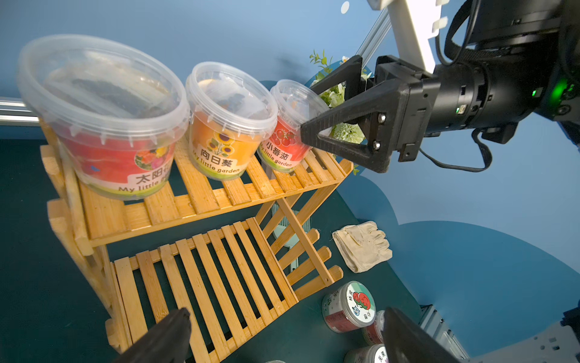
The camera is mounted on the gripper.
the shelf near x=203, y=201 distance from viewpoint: 16.5 cm
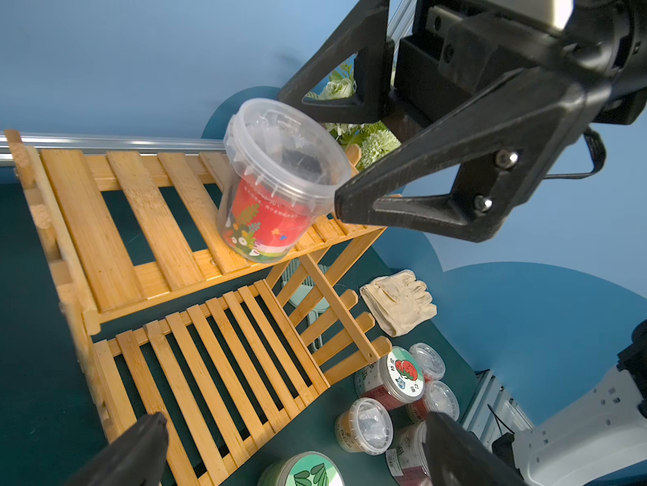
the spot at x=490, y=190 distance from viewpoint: 11.6 cm
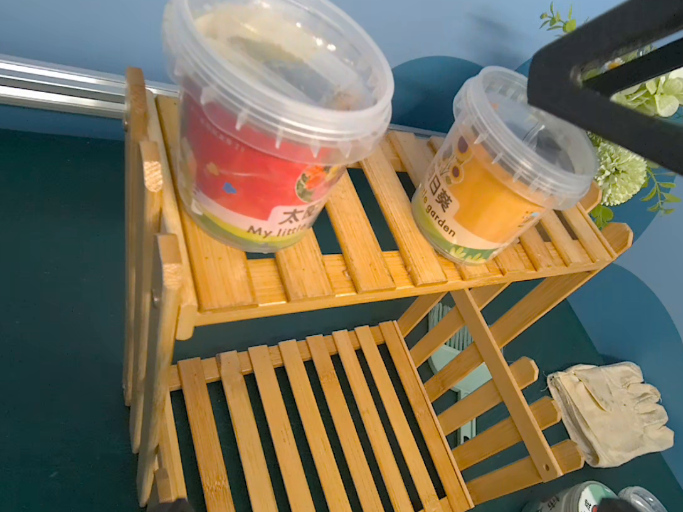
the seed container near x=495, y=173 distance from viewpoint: 15.4 cm
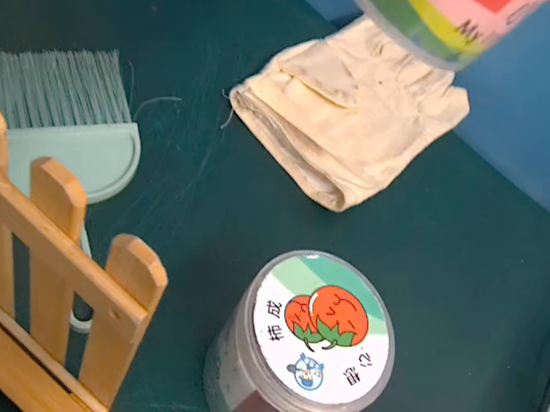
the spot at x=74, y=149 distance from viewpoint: 37.0 cm
